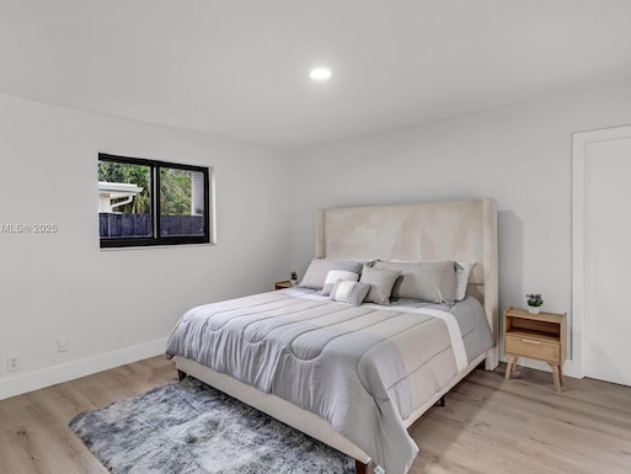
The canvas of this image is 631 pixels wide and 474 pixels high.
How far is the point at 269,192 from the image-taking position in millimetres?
5038

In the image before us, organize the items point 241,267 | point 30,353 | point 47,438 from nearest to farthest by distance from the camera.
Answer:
point 47,438 < point 30,353 < point 241,267

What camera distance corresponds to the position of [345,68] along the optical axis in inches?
101

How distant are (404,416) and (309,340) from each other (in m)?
0.66

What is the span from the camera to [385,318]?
2.82 m

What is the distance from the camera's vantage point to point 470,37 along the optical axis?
2194 mm

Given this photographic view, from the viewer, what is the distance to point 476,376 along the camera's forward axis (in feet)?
11.2

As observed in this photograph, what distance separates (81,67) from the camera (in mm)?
2372

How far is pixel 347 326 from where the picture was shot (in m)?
2.58

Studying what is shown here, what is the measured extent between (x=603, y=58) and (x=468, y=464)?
2665 mm

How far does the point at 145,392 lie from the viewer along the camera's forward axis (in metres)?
2.97

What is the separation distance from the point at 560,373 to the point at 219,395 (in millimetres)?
2727

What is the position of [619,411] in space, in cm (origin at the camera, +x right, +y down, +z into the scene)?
(208, 120, 277)

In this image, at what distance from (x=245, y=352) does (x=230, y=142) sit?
282cm

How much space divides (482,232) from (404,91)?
1.45 m

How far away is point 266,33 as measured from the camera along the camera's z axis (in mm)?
2062

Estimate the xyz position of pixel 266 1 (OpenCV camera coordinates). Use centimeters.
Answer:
(-24, -112, 177)

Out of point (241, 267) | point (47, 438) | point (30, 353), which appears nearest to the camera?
point (47, 438)

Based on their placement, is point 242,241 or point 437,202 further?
point 242,241

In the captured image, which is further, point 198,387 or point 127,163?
point 127,163

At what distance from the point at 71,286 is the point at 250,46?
2564 millimetres

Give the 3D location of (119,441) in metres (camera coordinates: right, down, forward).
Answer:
(-1.19, 1.24, 2.27)

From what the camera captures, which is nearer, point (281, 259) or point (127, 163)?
point (127, 163)
